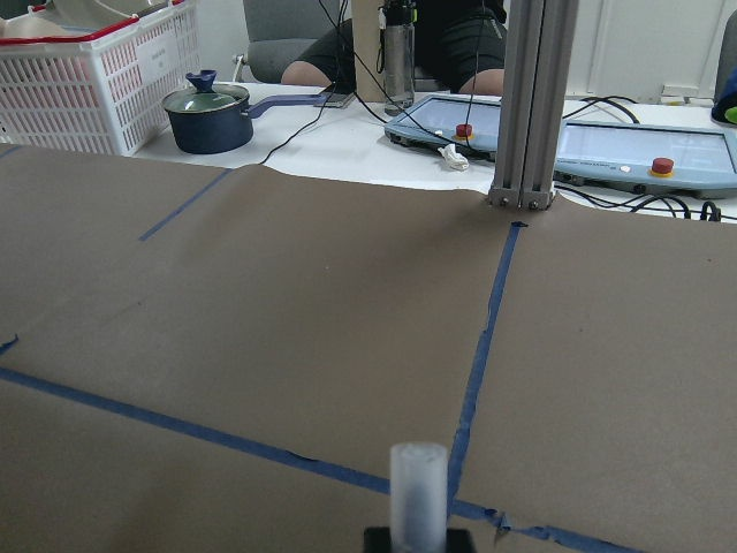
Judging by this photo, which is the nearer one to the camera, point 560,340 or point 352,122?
point 560,340

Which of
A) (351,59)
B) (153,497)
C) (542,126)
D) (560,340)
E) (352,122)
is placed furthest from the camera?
(351,59)

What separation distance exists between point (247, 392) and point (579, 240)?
0.369 meters

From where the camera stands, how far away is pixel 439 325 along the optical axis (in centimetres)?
46.3

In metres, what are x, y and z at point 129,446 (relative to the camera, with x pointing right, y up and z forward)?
(-0.171, -0.122, 0.379)

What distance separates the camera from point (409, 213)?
623 millimetres

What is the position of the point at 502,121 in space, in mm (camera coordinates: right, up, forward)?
(139, 160, 556)

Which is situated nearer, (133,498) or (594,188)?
(133,498)

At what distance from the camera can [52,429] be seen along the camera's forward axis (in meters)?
0.395

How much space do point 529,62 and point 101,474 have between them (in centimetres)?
50.1

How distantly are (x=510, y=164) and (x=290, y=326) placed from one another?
298mm

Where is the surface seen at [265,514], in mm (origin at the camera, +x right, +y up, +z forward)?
(-65, -149, 330)

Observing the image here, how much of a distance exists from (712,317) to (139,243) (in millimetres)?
576

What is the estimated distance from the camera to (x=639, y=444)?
0.356 meters

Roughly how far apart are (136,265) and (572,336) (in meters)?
0.439

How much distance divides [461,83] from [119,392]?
1.178 m

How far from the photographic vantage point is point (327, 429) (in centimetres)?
38.0

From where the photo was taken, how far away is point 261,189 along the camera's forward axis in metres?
0.696

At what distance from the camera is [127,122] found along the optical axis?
3.344 feet

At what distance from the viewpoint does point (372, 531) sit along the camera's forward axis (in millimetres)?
148

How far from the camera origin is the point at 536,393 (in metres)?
0.396

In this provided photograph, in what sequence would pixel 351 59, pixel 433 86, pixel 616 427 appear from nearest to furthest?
pixel 616 427 < pixel 351 59 < pixel 433 86

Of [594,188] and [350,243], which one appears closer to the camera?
[350,243]
